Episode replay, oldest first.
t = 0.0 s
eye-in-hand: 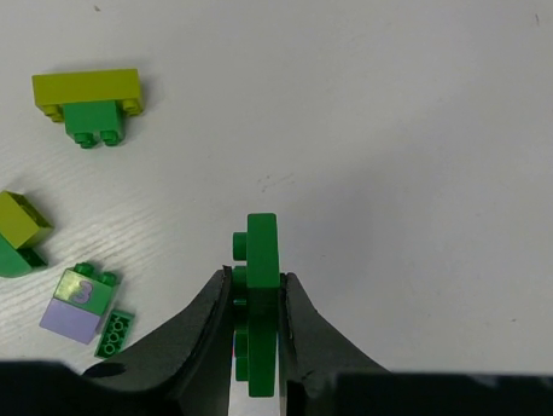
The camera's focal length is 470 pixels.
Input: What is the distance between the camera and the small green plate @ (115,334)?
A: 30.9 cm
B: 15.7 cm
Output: A
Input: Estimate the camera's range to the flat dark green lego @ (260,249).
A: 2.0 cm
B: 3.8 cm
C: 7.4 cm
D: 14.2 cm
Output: D
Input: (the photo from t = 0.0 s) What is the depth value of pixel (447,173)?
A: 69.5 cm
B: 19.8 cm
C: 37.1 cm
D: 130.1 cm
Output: C
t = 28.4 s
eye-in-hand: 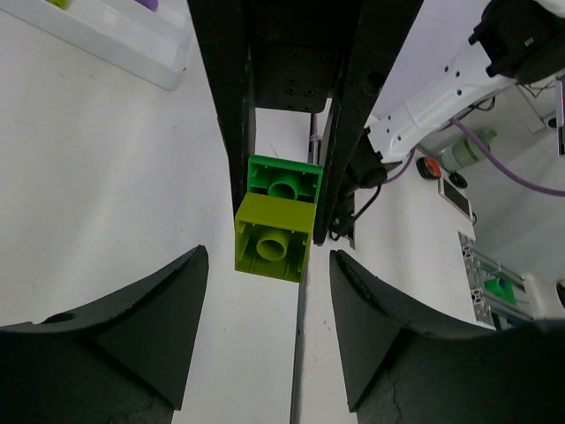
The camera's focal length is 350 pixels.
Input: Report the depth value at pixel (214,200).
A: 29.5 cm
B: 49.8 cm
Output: B
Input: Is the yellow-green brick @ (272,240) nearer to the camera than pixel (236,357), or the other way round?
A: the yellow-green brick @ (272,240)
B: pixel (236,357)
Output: A
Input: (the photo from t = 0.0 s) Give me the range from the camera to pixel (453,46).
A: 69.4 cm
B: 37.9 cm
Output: B
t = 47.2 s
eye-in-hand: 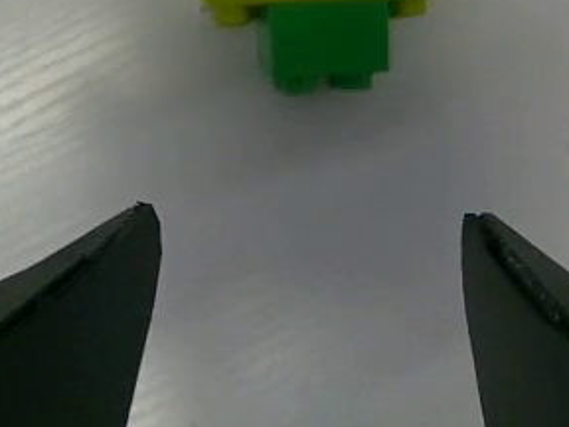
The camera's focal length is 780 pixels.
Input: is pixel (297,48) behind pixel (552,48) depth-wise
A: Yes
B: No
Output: B
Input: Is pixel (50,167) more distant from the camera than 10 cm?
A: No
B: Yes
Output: B
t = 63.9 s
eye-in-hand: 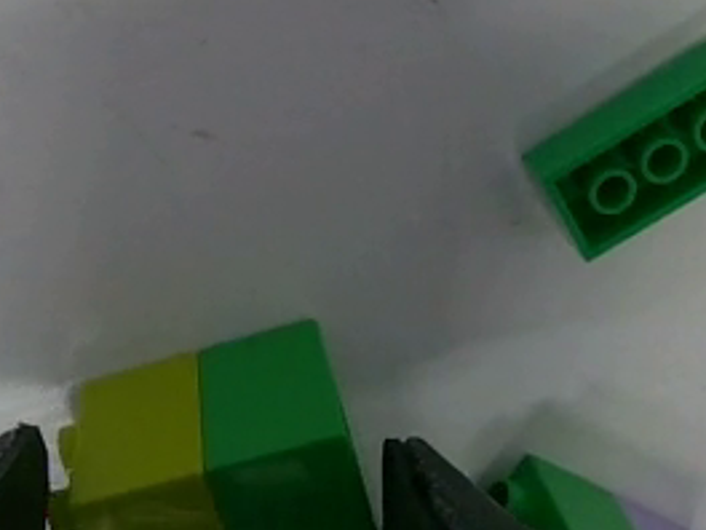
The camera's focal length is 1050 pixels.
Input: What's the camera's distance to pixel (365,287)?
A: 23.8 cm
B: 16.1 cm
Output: B
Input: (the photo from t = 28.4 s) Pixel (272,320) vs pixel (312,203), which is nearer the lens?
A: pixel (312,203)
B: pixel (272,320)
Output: A
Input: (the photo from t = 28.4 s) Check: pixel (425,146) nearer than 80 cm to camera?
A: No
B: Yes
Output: A
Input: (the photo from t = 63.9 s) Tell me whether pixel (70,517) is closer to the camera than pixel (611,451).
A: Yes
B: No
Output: A
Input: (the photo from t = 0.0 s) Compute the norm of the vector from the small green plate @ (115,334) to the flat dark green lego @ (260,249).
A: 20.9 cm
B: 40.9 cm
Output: A
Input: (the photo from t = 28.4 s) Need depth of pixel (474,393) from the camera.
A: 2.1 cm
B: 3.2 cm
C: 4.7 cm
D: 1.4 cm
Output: C
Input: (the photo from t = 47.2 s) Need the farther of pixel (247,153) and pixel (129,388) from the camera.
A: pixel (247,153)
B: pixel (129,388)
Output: A
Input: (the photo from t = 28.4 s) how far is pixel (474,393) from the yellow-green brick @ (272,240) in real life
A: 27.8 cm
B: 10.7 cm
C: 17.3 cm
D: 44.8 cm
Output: B
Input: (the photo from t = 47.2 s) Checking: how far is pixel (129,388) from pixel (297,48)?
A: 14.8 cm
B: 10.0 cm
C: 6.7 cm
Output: B
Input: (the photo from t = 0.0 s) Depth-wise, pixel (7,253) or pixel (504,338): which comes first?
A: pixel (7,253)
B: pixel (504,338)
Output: A
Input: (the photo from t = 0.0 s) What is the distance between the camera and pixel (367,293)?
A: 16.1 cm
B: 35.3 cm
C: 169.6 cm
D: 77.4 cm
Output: B
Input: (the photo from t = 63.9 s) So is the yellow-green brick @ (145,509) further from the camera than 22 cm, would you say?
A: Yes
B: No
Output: B
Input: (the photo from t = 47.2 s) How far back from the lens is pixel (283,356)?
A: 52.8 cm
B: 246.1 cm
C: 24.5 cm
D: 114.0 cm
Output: C
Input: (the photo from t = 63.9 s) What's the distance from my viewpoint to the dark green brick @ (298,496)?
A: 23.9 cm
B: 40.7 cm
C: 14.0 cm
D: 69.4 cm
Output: C
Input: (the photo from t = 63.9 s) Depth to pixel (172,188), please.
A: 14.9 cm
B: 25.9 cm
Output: A
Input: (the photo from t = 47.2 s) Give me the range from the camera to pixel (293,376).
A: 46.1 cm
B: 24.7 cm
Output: B
